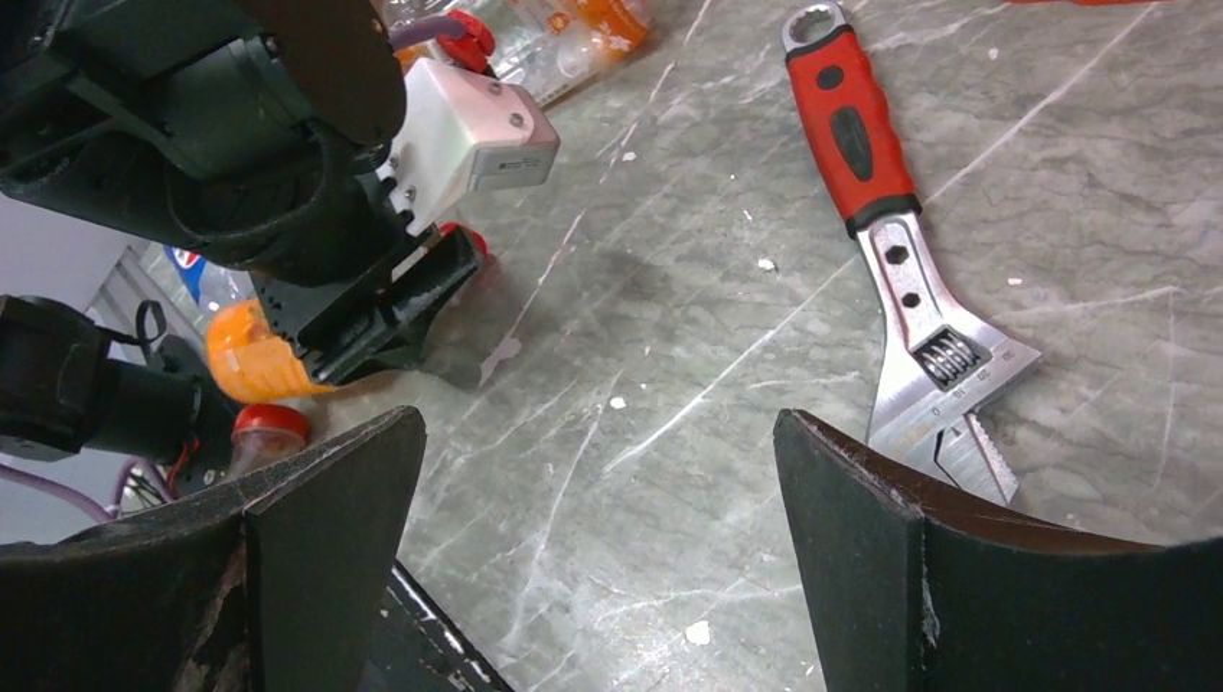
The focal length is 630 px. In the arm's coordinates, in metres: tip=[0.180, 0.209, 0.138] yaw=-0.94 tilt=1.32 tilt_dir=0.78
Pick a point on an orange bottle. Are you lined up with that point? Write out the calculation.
Orange bottle: at (257, 368)
Going straight down, the gripper lands at: (766, 501)
Gap right in the picture ≈ -0.271 m
Gap up in the picture ≈ 0.085 m
Picture right, in the arm's axes = (cos(yaw), sin(yaw)) = (cos(-0.94), sin(-0.94)) = (0.590, -0.808)
Picture up, in the arm's axes = (-sin(yaw), cos(yaw)) = (0.808, 0.590)
Move = gap right × picture right + gap up × picture up = -0.271 × (0.590, -0.808) + 0.085 × (0.808, 0.590) = (-0.091, 0.269) m
New position = tip + move = (0.180, 0.209) + (-0.091, 0.269) = (0.089, 0.478) m
Distance to move = √((-0.091)² + 0.269²) = 0.284 m
Lined up (within 0.02 m)? 0.284 ≥ 0.02, so no
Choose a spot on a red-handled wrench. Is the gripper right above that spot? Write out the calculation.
Red-handled wrench: at (954, 359)
Going straight down, the gripper lands at: (766, 501)
Gap right in the picture ≈ 0.076 m
Gap up in the picture ≈ 0.042 m
Picture right, in the arm's axes = (cos(yaw), sin(yaw)) = (cos(-0.94), sin(-0.94)) = (0.590, -0.808)
Picture up, in the arm's axes = (-sin(yaw), cos(yaw)) = (0.808, 0.590)
Move = gap right × picture right + gap up × picture up = 0.076 × (0.590, -0.808) + 0.042 × (0.808, 0.590) = (0.079, -0.037) m
New position = tip + move = (0.180, 0.209) + (0.079, -0.037) = (0.259, 0.172) m
Distance to move = √(0.079² + (-0.037)²) = 0.087 m
Lined up (within 0.02 m)? 0.087 ≥ 0.02, so no
